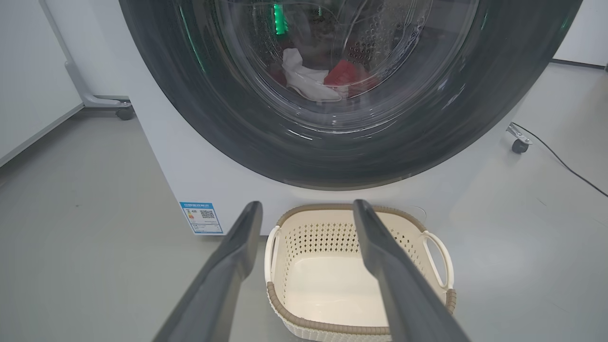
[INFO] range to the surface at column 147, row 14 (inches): 8.8
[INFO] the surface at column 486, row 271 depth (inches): 22.7
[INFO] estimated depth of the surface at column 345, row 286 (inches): 17.8
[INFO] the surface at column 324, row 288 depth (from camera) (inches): 17.6
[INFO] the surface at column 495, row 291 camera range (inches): 21.2
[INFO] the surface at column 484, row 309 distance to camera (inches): 19.7
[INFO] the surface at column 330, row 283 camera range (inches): 17.9
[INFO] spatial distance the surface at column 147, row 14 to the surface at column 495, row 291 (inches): 32.4
